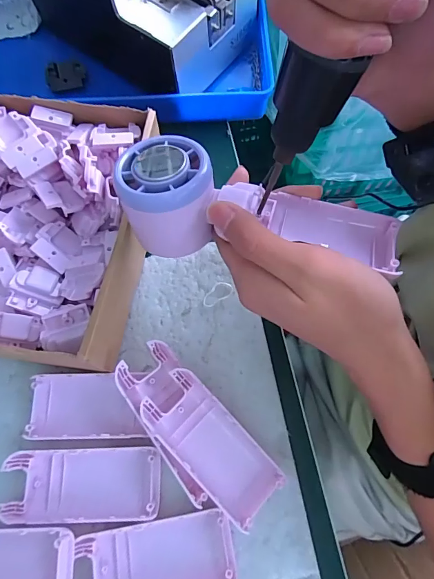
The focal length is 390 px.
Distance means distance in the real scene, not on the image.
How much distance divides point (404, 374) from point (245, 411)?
0.129 meters

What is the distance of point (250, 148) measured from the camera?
42.4 cm

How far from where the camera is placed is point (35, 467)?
0.285m

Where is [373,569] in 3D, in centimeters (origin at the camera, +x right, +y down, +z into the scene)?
(17.7, 31.2, 47.0)

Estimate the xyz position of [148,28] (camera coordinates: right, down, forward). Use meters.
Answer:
(-0.054, -0.206, 0.287)

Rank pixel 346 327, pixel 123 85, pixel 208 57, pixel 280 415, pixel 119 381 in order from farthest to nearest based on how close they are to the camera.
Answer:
1. pixel 123 85
2. pixel 208 57
3. pixel 280 415
4. pixel 119 381
5. pixel 346 327

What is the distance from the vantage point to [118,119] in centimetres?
30.1

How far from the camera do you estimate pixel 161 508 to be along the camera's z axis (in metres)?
0.277

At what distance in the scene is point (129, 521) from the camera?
0.890 feet

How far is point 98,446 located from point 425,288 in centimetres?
27.8

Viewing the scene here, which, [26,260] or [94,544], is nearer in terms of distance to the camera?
[94,544]

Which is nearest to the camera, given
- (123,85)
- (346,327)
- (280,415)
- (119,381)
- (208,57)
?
(346,327)

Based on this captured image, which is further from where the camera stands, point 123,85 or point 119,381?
point 123,85

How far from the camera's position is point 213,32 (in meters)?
0.311

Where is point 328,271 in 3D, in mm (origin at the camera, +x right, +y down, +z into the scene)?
(54, -9, 187)

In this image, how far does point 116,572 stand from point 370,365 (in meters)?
0.211

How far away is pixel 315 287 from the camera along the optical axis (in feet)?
0.619

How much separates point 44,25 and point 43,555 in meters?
0.463

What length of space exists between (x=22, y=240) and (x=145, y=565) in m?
0.240

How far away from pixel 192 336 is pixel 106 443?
94 millimetres

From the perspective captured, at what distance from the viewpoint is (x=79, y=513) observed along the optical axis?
0.900 feet

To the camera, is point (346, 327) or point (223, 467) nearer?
point (346, 327)

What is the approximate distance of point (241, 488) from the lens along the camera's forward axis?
0.274m
